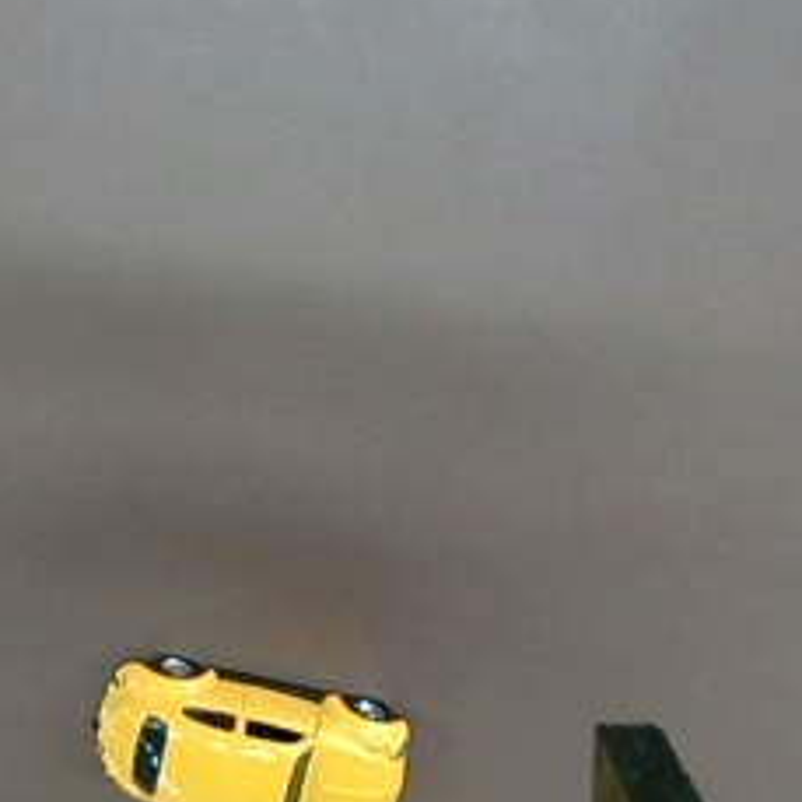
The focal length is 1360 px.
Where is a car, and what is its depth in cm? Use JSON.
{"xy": [236, 751], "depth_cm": 43.9}
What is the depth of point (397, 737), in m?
0.458
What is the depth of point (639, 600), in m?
0.465
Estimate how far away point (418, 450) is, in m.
0.462
